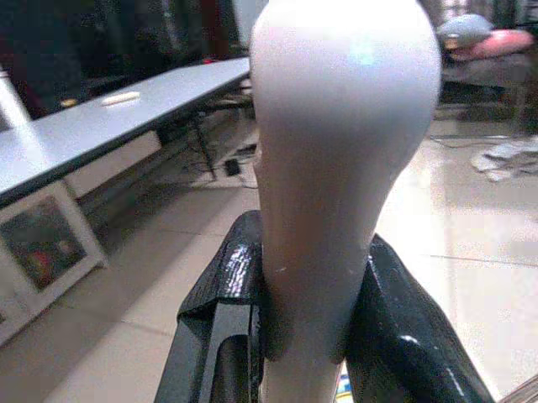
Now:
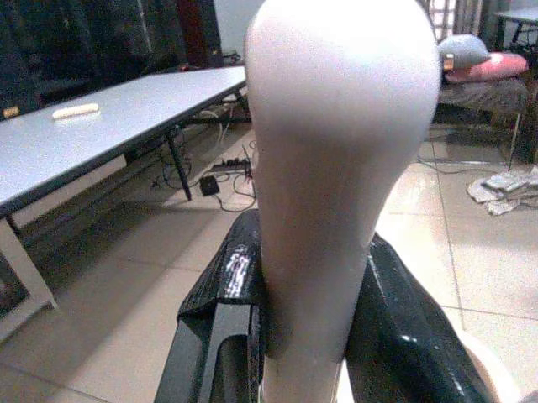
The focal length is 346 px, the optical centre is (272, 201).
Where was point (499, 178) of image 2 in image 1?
[500, 148]
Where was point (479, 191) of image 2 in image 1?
[481, 161]
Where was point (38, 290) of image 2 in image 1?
[93, 250]
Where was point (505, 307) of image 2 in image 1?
[492, 256]
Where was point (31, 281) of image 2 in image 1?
[86, 244]
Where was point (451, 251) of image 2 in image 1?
[449, 213]
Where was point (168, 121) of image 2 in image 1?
[194, 100]
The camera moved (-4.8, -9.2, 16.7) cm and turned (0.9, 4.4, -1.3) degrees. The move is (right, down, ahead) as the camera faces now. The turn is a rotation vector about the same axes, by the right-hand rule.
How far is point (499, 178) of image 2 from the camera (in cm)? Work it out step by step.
Match in image 1: (500, 148)
Lens distortion: small
Corrected for the turn = (500, 148) rotated by (-0.9, -4.4, 1.3) degrees = (464, 160)
Parallax in x = 464 - 499 = -35 px
Pixels from centre = 464 - 272 = 192 px
Depth = (focal length × move right - pixels from centre × move ahead) / parallax = (346 × (-4.8) - 192 × 16.7) / (-35) = (-1660.8 - 3206.4) / (-35) = -4867.2 / (-35) = 139.1 cm
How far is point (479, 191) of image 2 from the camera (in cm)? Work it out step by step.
Match in image 1: (481, 161)
Lens distortion: small
Corrected for the turn = (481, 161) rotated by (-0.9, -4.4, 1.3) degrees = (447, 172)
Parallax in x = 447 - 479 = -32 px
Pixels from centre = 447 - 272 = 175 px
Depth = (focal length × move right - pixels from centre × move ahead) / parallax = (346 × (-4.8) - 175 × 16.7) / (-32) = (-1660.8 - 2922.5) / (-32) = -4583.3 / (-32) = 143.2 cm
